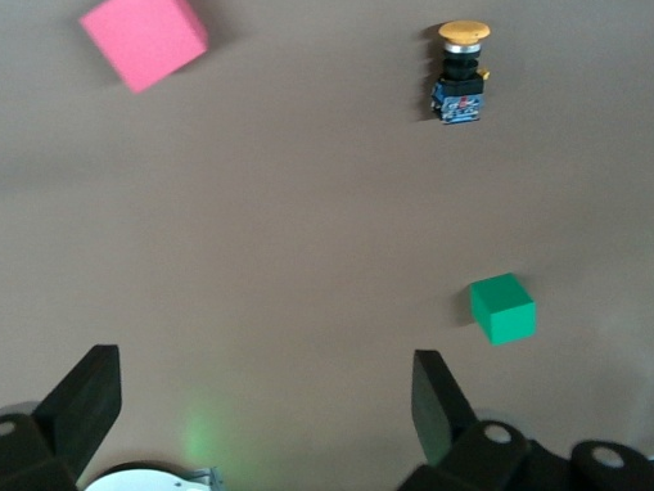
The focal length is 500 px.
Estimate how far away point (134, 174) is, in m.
0.441
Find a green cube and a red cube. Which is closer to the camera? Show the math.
Green cube: at (501, 307), depth ≈ 52.0 cm
Red cube: at (143, 27), depth ≈ 32.8 cm
Compare the depths: 32.8 < 52.0
Closer to the camera: red cube
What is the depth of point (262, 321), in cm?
54.3
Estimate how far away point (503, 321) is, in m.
0.522
